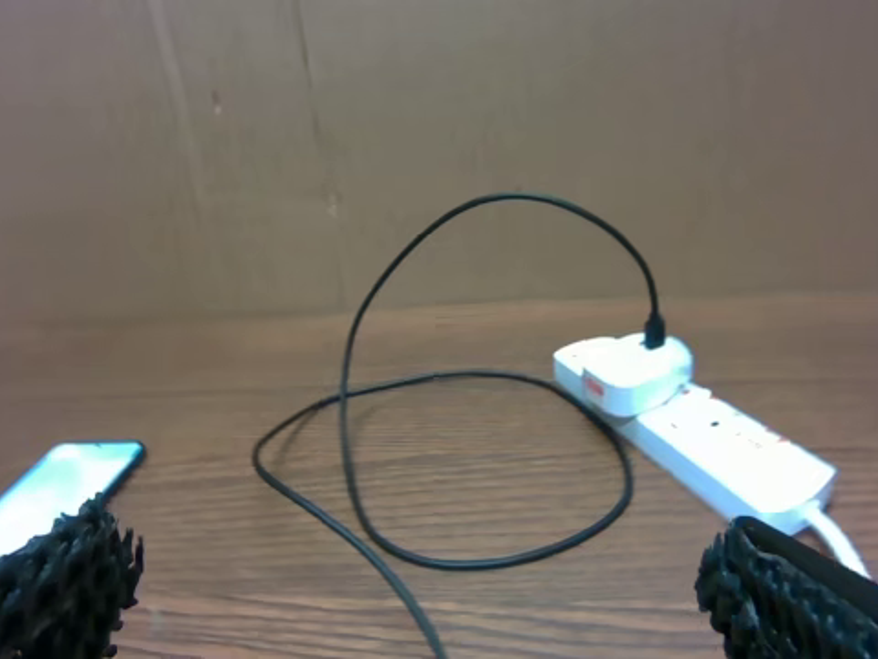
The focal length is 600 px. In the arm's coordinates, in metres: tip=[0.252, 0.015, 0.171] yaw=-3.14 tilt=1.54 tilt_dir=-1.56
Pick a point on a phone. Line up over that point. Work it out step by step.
Phone: pixel (83, 469)
Going straight down, the gripper lands: below the image
Offset right in the image ≈ -0.273 m
Offset up in the image ≈ 0.260 m
Image right, in the arm's axes = (cos(yaw), sin(yaw)) = (cos(-3.14), sin(-3.14)) = (-1.000, -0.002)
Image up, in the arm's axes = (-sin(yaw), cos(yaw)) = (0.002, -1.000)
Move = offset right × image right + offset up × image up = -0.273 × (-1.000, -0.002) + 0.260 × (0.002, -1.000) = (0.274, -0.259) m
Goal = tip + move = (0.252, 0.015) + (0.274, -0.259) = (0.526, -0.244) m
Distance to move = √(0.274² + (-0.259)²) = 0.377 m
Already lined up (within 0.02 m)? 0.377 ≥ 0.02, so no
